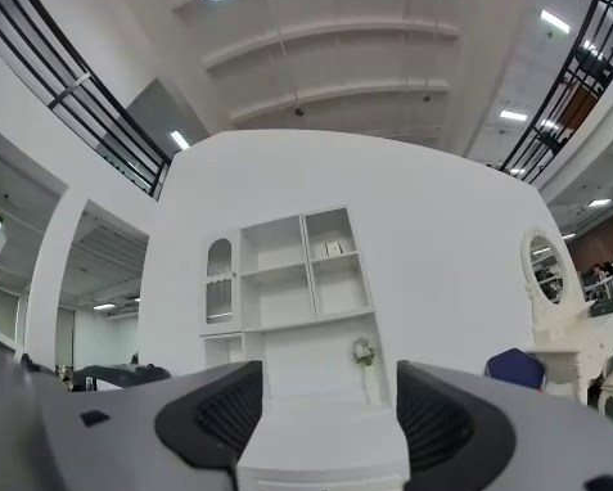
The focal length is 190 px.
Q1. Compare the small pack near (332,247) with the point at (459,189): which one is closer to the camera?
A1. the small pack near (332,247)

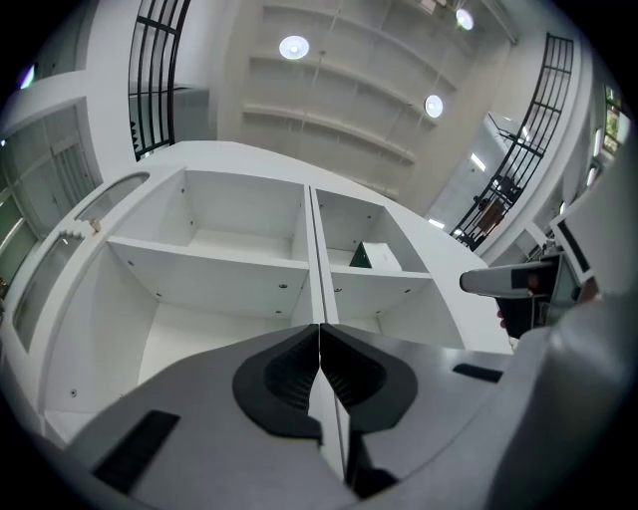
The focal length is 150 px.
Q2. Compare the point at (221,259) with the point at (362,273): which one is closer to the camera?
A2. the point at (221,259)

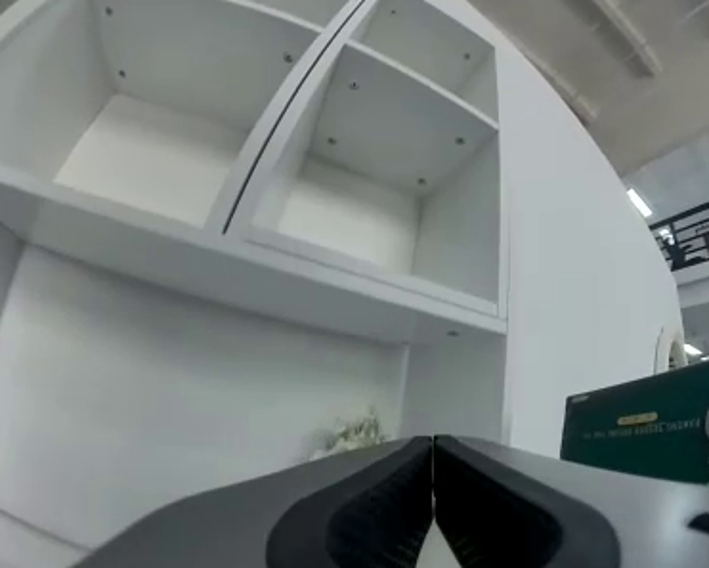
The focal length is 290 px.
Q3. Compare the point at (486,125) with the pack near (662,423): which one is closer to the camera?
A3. the pack near (662,423)

